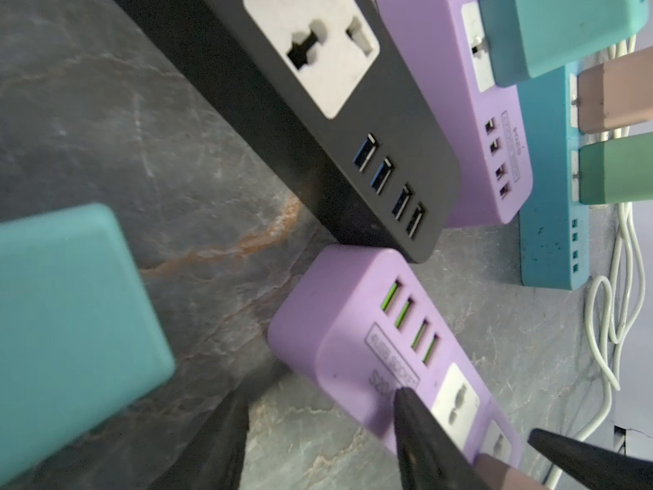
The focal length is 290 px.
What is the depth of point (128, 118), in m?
0.080
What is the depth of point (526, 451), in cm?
24.6
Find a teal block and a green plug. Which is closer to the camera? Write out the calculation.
Teal block: at (34, 341), depth ≈ 5.1 cm
Green plug: at (630, 169), depth ≈ 19.0 cm
Comparison: 5.1 < 19.0
Closer to the camera: teal block
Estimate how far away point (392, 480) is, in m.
0.146
